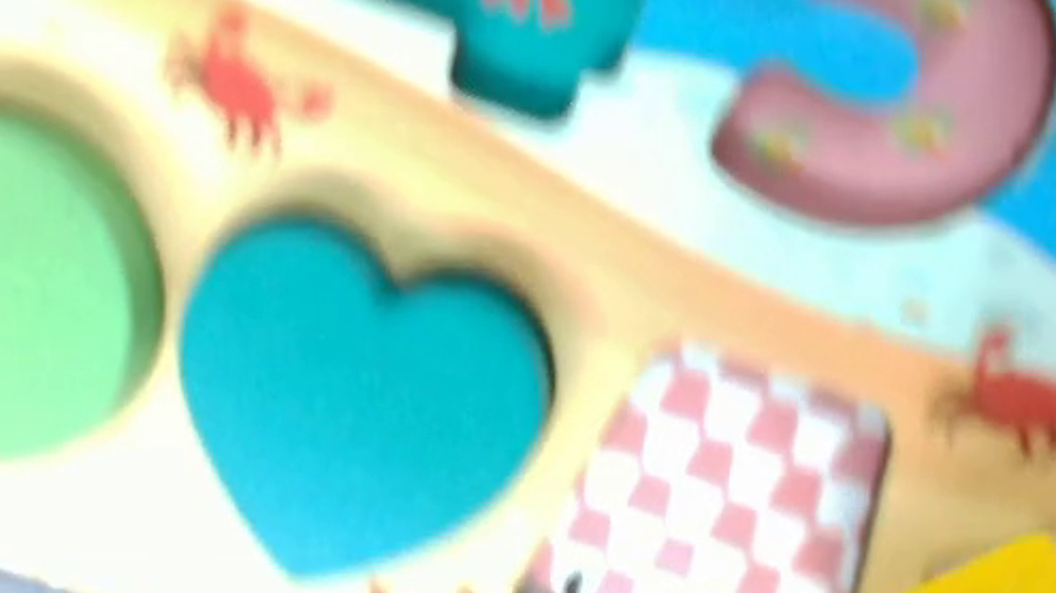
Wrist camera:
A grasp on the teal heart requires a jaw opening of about 3.2 centimetres.
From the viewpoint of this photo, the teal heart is 11.5 centimetres away.
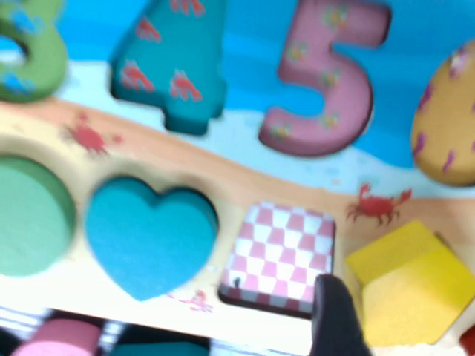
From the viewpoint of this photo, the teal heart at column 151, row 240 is 11.4 centimetres away.
